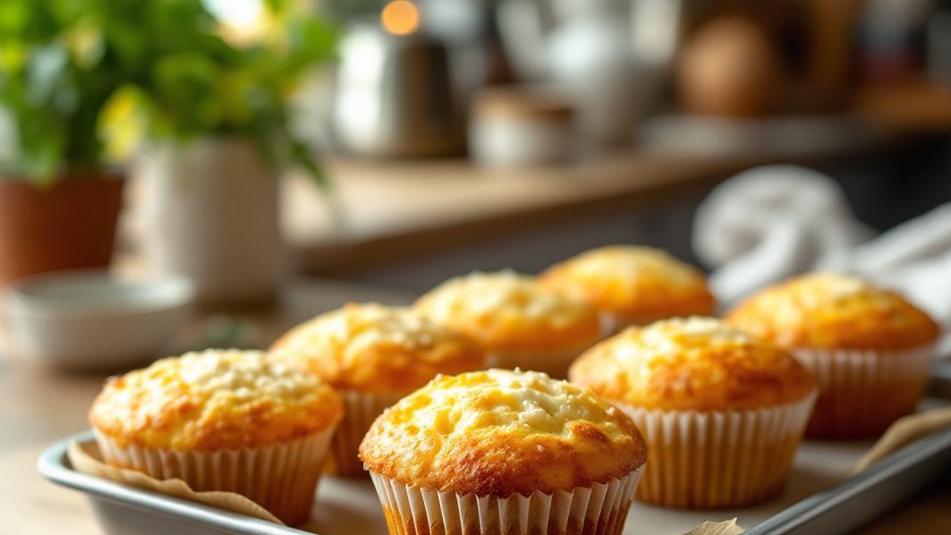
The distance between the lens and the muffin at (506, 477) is 50.9 centimeters.
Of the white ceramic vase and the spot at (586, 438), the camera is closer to the spot at (586, 438).
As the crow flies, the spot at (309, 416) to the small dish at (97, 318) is 23.0 centimeters.
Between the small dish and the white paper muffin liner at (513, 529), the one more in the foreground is the white paper muffin liner.
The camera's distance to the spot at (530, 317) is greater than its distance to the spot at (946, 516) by 10.7 centimeters.
